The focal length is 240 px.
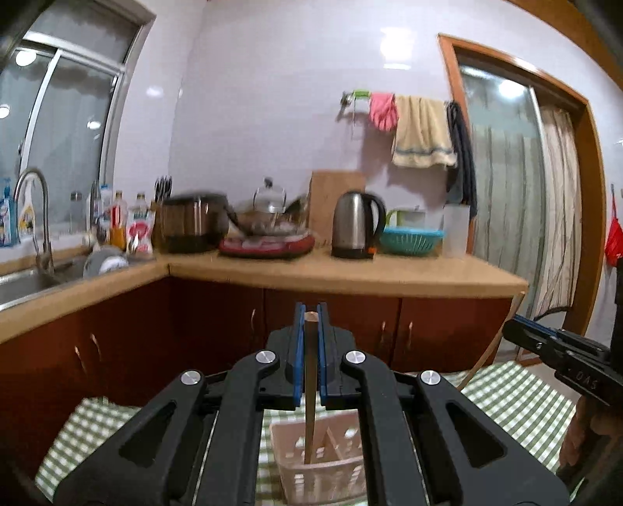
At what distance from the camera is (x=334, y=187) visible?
3.535 ft

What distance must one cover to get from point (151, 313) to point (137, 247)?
35.9 cm

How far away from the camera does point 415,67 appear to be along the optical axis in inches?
36.16

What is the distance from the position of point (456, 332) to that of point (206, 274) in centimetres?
73.8

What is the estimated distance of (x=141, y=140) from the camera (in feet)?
3.31

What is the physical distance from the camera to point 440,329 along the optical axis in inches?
22.10

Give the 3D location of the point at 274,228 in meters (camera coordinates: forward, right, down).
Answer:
(0.817, -0.129, -0.080)

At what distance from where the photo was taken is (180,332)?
0.74 m

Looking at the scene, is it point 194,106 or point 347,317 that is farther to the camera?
point 194,106

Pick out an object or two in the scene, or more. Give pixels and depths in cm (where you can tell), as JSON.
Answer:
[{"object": "pale pink slotted utensil basket", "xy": [327, 463]}, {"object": "sink", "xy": [23, 282]}, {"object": "teal colander", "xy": [411, 239], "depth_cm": 80.7}, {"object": "kettle", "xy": [356, 224], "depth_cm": 76.8}, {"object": "wooden counter", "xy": [351, 268], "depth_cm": 68.1}, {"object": "wooden chopstick", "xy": [310, 389]}]

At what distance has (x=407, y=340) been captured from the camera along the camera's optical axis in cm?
58.3

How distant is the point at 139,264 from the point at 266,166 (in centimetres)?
77.8

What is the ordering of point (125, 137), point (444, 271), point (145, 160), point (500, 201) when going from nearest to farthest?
1. point (444, 271)
2. point (125, 137)
3. point (145, 160)
4. point (500, 201)

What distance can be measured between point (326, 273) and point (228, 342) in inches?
15.30

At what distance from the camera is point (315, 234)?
3.567 feet

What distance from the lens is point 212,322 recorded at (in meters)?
0.69

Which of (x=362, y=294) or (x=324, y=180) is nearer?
(x=362, y=294)

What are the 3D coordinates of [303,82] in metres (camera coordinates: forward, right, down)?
(1.051, -0.044, -0.899)
